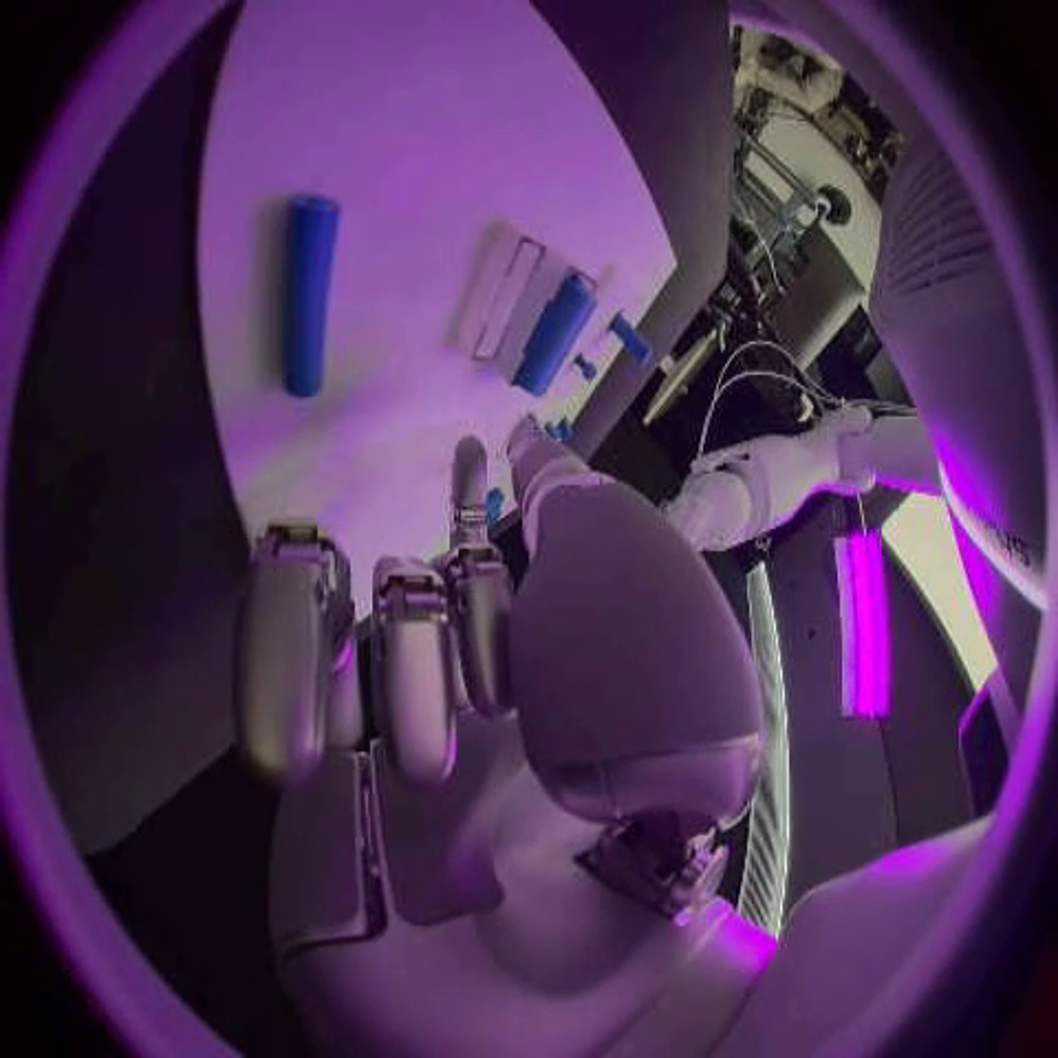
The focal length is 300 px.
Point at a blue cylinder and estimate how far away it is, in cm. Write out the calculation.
Location: (571, 307)
Opposite edges: (522, 388), (586, 280)
Apparent size = √((586 − 522)² + (388 − 280)²) = 126 px
Real size ≈ 6.2 cm
Distance from the camera = focal length × real size / apparent size = 300 × 6.2 / 126 = 14.8 cm
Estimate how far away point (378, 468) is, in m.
0.157
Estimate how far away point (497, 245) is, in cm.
10.8
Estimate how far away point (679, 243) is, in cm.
22.9
